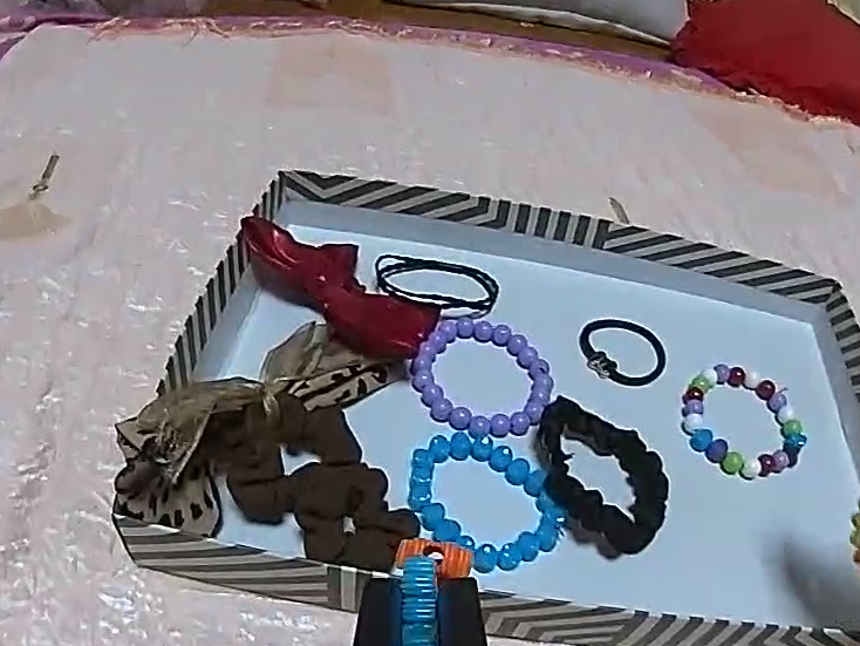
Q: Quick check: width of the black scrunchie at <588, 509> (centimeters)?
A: 6.5 centimeters.
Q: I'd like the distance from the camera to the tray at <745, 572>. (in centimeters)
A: 28.2 centimeters.
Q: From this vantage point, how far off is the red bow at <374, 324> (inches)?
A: 12.1 inches.
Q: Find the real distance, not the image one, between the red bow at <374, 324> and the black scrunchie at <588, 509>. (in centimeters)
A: 11.9 centimeters.
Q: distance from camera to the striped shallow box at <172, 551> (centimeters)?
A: 23.8 centimeters.
